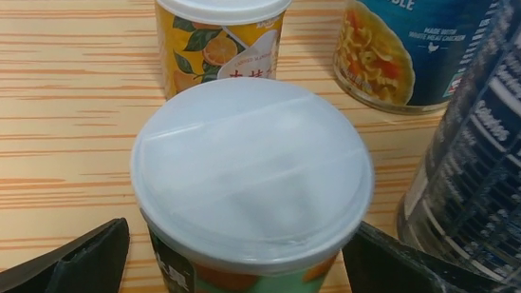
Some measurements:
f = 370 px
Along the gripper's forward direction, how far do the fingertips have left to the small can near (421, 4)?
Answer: approx. 9.1 cm
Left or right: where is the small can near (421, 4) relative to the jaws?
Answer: right
